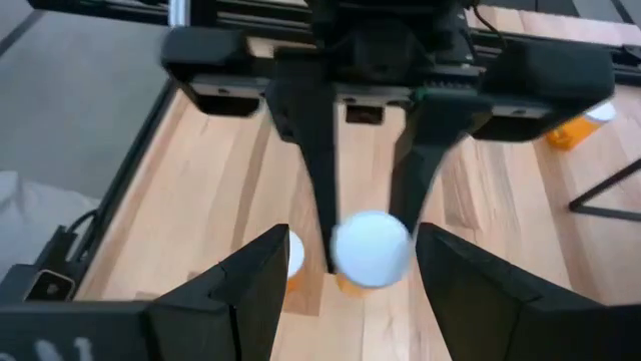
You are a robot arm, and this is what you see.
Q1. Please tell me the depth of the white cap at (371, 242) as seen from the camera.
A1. Somewhere near 10.9 cm.

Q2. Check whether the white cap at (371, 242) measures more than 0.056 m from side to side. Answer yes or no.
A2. No

